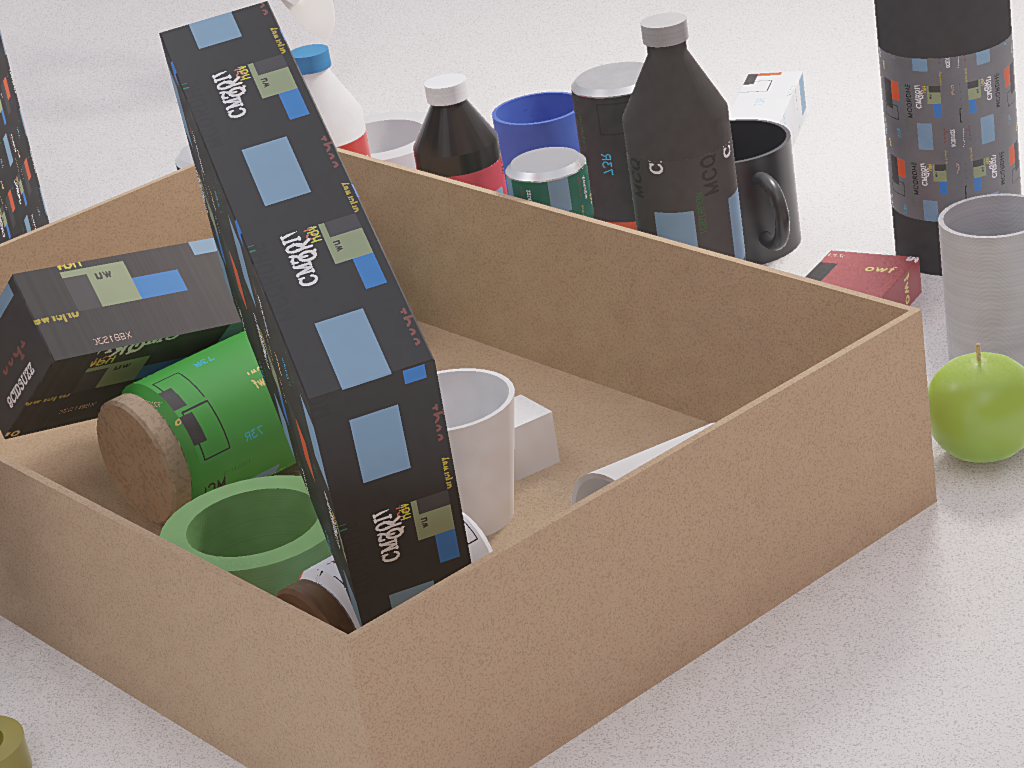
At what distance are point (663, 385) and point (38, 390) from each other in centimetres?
38.2

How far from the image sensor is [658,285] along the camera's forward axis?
142.9cm

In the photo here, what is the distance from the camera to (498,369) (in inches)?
61.34

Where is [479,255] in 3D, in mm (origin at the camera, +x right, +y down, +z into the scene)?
(-22, -85, 1560)

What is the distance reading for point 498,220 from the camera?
1528mm

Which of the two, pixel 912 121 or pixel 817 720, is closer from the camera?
pixel 817 720

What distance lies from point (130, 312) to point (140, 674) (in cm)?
26.8

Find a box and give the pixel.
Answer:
(320, 311)

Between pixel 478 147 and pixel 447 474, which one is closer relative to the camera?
pixel 447 474

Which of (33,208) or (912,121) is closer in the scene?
(912,121)

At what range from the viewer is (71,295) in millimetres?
1408

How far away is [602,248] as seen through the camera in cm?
145.6

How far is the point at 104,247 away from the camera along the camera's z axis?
5.330 feet

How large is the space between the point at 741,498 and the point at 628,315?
0.276 m

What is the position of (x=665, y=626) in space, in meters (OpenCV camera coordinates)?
(0.078, 0.123, 1.195)

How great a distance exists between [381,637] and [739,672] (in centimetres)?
22.3

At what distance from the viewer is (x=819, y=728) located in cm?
114.6

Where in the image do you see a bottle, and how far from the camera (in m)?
[681,146], 1.511 m

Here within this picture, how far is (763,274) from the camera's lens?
4.434 ft
